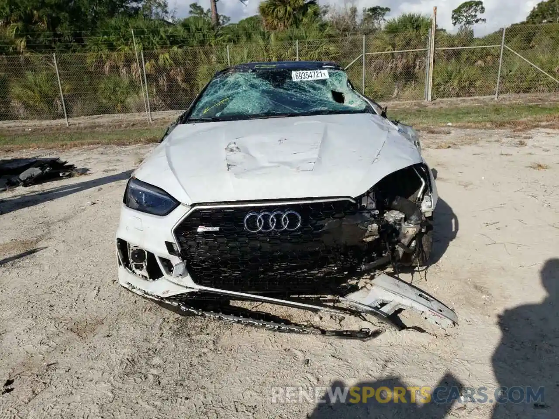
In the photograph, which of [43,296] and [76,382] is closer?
[76,382]

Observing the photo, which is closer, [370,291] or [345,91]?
[370,291]

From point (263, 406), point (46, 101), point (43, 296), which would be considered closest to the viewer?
point (263, 406)

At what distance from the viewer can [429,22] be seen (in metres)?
14.7

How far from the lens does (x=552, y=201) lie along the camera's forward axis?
4430 millimetres

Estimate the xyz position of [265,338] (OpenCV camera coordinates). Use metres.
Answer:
(-0.09, 0.77, 2.57)

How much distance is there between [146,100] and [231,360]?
39.8ft

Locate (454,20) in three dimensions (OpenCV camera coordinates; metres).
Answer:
(18.40, -19.87, 45.16)

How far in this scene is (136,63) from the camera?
47.9ft

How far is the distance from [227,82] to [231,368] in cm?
277

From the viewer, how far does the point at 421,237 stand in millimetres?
2643

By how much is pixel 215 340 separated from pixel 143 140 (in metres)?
8.25

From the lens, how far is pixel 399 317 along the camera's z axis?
8.71ft

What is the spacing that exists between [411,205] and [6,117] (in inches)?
603

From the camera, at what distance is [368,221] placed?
7.79 ft

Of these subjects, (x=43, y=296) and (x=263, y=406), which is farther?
(x=43, y=296)

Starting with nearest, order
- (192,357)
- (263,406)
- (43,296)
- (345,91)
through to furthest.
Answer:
1. (263,406)
2. (192,357)
3. (43,296)
4. (345,91)

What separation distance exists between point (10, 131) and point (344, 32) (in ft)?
52.7

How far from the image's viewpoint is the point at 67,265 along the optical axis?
364 centimetres

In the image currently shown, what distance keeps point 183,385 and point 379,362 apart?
1036mm

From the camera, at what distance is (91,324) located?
9.16 feet

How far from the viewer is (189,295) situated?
2.36 metres

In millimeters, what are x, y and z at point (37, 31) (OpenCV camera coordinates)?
(-9980, -7365, 17719)
